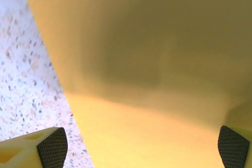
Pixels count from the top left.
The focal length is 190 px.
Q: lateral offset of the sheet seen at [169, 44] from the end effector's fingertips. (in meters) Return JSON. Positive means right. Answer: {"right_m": 0.013}
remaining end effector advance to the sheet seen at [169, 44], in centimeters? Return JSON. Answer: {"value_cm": 2.1}
